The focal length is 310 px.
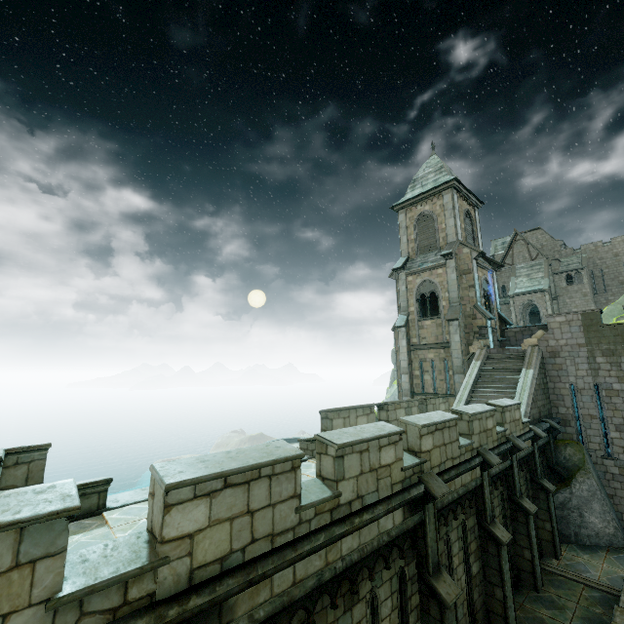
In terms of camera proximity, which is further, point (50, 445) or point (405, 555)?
point (405, 555)

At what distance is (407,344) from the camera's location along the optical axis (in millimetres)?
24297

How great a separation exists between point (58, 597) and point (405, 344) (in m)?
23.5

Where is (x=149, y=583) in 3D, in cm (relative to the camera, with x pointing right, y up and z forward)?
(-185, -309, 355)

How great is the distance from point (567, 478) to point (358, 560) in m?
14.6

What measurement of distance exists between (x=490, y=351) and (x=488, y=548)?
1304cm

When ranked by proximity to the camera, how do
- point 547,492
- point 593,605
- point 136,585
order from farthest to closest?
point 547,492 → point 593,605 → point 136,585

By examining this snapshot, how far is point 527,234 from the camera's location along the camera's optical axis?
180 ft

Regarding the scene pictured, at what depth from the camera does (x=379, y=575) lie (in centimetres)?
633

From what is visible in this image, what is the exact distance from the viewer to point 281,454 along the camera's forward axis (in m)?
4.99

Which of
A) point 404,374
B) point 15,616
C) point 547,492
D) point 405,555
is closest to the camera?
point 15,616

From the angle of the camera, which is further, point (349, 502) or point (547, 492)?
point (547, 492)

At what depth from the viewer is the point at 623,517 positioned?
47.6 feet

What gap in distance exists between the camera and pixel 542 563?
11.9m

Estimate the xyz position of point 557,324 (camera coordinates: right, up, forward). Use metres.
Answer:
(13.70, -0.68, 17.44)

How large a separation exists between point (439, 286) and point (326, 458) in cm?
2039

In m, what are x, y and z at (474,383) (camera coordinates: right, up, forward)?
(9.29, -4.10, 17.86)

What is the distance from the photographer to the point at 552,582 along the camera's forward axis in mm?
10898

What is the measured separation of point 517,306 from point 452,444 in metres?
44.3

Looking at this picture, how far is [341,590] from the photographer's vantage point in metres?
5.62

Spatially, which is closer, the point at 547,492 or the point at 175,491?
the point at 175,491

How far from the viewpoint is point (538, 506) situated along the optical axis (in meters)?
12.9

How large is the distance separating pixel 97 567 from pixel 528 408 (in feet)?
55.7
